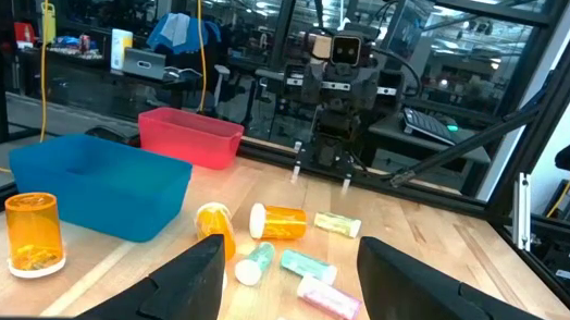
Q1. So how long's the orange bottle seen at [36, 253]? No need to be exact.
A1. about 77 mm

Q2. Report the point-to-point distance between the blue bin seen at [131, 199] and the orange bottle seen at [36, 253]. No need to be exact.
A2. about 101 mm

